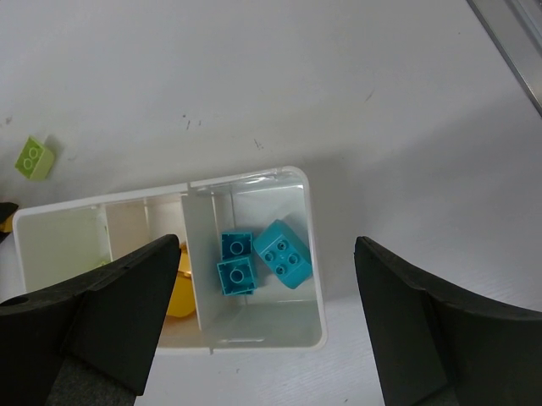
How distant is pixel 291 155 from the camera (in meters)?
0.343

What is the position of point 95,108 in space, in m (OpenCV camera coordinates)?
(-0.226, -0.113, 0.406)

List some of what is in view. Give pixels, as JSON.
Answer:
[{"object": "orange-yellow brick", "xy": [176, 293]}]

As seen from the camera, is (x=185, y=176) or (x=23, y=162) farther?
(x=23, y=162)

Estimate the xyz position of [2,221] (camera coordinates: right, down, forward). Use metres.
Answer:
(-0.342, 0.026, 0.408)

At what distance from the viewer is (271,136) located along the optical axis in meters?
0.348

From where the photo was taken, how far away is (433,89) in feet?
1.004

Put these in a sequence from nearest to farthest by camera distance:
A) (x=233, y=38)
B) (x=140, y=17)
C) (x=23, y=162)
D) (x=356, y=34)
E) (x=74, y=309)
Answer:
(x=74, y=309) < (x=356, y=34) < (x=233, y=38) < (x=140, y=17) < (x=23, y=162)

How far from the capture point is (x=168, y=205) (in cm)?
38.1

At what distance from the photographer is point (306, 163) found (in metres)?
0.340

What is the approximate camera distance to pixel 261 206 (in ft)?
1.156

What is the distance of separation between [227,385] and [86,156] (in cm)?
32.3

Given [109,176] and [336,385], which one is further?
[109,176]

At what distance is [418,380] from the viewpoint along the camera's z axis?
81mm

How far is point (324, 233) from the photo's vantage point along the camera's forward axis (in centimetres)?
33.7

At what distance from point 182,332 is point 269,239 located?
119mm

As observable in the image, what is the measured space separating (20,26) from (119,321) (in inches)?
20.41

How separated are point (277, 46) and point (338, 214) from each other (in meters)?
0.185
